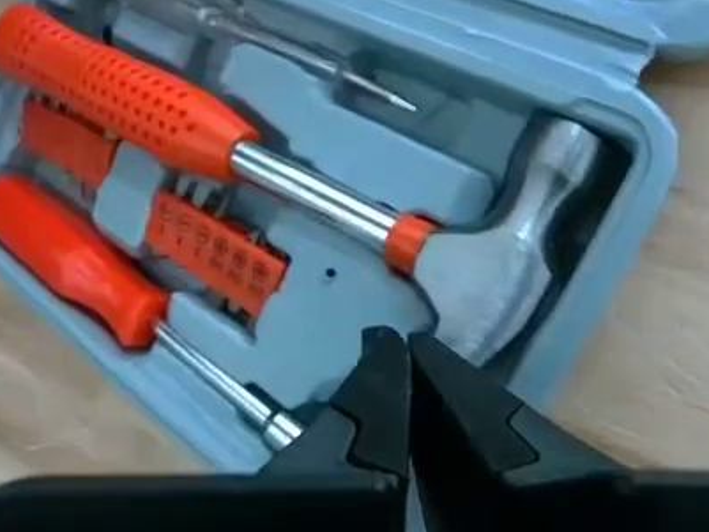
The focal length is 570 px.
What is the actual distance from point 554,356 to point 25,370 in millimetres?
202

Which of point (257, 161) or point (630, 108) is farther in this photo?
point (257, 161)

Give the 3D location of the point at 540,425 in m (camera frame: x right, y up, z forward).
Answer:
(0.022, -0.019, 0.068)

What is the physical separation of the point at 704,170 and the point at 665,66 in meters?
0.024

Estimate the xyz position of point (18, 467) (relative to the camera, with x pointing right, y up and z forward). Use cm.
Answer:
(-13.1, -7.9, 22.5)

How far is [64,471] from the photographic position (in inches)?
8.35

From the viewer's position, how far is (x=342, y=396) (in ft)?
0.249

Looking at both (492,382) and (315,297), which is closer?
(492,382)

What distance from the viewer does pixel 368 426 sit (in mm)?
68

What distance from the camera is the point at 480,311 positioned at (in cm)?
11.1

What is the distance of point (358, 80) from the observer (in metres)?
0.131

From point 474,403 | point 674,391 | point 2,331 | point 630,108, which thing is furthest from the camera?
point 2,331

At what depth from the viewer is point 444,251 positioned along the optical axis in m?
0.113

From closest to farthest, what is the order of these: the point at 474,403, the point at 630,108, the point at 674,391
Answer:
the point at 474,403, the point at 630,108, the point at 674,391

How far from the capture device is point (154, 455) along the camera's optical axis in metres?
0.191

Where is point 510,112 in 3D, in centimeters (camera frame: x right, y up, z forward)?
(3.2, 3.1, 11.6)

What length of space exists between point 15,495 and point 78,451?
0.199m

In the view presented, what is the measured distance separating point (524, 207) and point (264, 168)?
5.8 cm

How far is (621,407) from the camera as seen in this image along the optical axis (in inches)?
4.98

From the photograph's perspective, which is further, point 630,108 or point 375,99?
point 375,99

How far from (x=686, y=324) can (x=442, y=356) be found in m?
0.064

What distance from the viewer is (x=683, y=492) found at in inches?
1.35

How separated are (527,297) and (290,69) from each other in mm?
75
